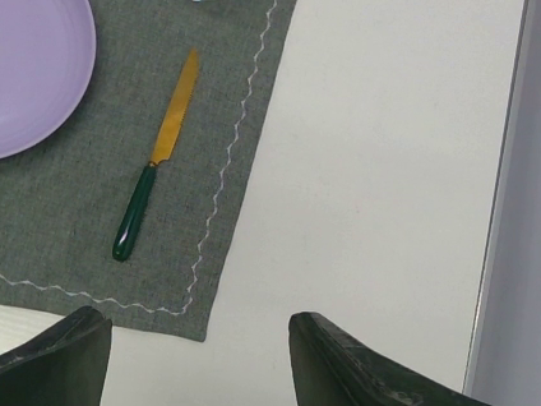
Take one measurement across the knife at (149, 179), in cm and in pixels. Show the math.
Actual size ≈ 19.1 cm
Endpoints: (118, 259), (198, 57)
Apparent size = √((198 - 118)² + (259 - 57)²) = 217 px
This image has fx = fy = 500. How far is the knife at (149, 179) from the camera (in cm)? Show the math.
Distance from the camera = focal length × actual size / apparent size = 500 × 19.1 / 217 = 44.0 cm
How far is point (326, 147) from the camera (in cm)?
46.5
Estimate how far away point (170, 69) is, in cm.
43.3
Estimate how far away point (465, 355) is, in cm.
48.9
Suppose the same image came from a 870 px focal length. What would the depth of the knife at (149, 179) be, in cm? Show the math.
Distance from the camera = focal length × actual size / apparent size = 870 × 19.1 / 217 = 76.6 cm
